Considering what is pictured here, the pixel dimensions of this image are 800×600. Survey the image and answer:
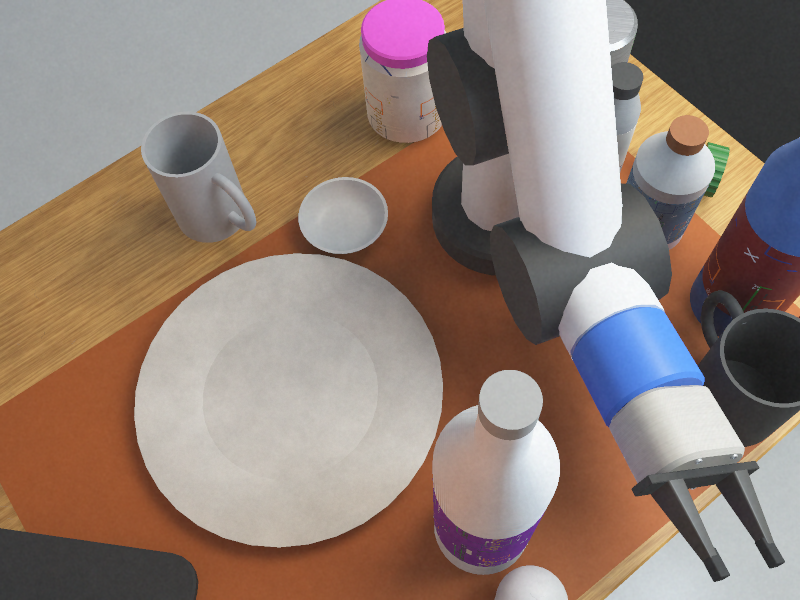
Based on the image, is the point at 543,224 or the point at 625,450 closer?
the point at 625,450

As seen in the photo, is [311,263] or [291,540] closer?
[291,540]

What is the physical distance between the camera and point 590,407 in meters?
0.705

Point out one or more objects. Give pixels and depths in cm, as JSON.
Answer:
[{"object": "mug", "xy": [754, 365], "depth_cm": 70.6}, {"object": "plate", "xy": [288, 400], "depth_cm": 71.5}]

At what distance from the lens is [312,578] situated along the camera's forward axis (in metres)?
0.653

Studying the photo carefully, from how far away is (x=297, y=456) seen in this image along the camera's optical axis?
69.3 cm

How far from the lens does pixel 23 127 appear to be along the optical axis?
5.824 feet

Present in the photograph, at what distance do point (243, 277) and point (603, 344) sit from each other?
0.342 m

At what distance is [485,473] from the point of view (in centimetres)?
45.3

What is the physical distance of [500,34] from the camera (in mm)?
520

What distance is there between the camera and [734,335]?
2.177ft

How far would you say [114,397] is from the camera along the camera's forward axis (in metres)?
0.727

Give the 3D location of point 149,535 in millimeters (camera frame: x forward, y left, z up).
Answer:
(673, 202, -190)

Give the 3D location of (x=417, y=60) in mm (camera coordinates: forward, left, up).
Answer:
(730, -15, 210)

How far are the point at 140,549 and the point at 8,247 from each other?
0.332 metres

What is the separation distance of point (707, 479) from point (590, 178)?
0.213m

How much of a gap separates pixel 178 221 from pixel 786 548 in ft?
3.613

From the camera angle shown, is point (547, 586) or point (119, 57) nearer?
point (547, 586)
